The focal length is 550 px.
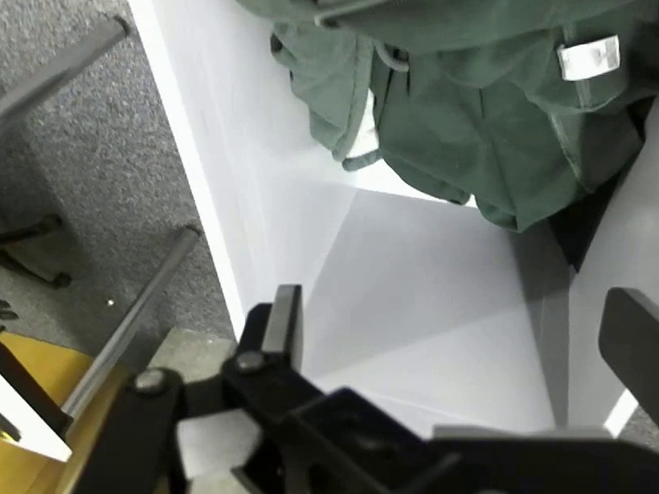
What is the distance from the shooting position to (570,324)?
2.447ft

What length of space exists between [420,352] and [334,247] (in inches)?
8.93

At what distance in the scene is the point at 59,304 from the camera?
7.910ft

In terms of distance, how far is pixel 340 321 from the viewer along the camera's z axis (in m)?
0.773

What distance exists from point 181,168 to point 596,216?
1169 millimetres

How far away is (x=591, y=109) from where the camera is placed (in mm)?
486

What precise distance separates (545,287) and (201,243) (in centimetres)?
122.1

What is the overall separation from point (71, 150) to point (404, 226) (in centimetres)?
119.2

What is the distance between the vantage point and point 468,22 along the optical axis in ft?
1.113

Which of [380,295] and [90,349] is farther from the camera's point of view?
[90,349]

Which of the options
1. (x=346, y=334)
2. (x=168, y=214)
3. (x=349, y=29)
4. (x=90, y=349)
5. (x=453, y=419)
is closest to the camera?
(x=349, y=29)

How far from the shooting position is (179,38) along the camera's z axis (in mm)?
376

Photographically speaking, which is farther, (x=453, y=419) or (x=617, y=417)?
(x=453, y=419)

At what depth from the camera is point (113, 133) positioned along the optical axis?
5.050 ft

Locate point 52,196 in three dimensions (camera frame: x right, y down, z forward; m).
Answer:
(-0.917, -0.169, 1.847)

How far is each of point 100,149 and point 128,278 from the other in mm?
620

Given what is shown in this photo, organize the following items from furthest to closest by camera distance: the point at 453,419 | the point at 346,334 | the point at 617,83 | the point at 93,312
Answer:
the point at 93,312 > the point at 346,334 > the point at 453,419 > the point at 617,83

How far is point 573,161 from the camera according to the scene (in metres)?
0.567

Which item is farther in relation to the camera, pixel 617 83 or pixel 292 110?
pixel 292 110

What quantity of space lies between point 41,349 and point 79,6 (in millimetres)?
1930

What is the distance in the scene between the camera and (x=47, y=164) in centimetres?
173.3

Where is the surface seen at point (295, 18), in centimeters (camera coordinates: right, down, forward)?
(-2.6, -17.3, 41.6)

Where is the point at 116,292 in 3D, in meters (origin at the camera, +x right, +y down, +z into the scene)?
(-0.836, 0.179, 2.184)
